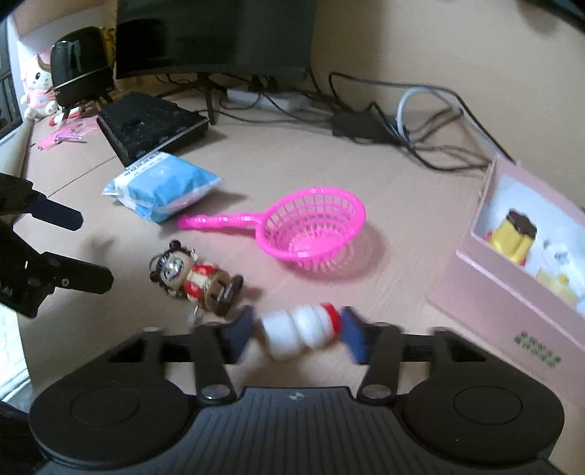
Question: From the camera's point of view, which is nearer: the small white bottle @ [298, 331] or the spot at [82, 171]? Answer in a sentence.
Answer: The nearer to the camera, of the small white bottle @ [298, 331] and the spot at [82, 171], is the small white bottle @ [298, 331].

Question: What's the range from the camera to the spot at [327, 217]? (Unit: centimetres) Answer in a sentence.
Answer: The distance between the lens and the spot at [327, 217] is 19.8 cm.

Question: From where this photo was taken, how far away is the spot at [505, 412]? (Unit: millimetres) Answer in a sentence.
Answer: The spot at [505, 412] sits 42 mm from the camera.

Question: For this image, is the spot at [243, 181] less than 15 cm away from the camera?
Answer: No

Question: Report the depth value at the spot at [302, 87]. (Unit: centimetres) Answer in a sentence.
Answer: The spot at [302, 87] sits 39.4 cm from the camera.

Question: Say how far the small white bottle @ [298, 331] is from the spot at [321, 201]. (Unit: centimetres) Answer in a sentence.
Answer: distance from the small white bottle @ [298, 331] to the spot at [321, 201] is roughly 10.0 cm

